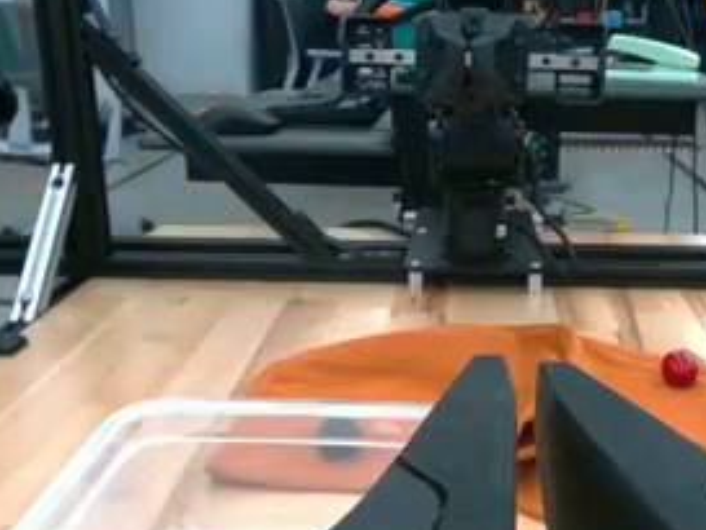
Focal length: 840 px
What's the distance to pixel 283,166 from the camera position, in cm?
111.4
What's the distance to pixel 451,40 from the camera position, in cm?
53.6
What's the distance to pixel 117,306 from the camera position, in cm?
73.1
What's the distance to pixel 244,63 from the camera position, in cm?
525.5
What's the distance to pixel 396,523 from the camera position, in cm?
6.5
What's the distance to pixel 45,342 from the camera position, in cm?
66.2
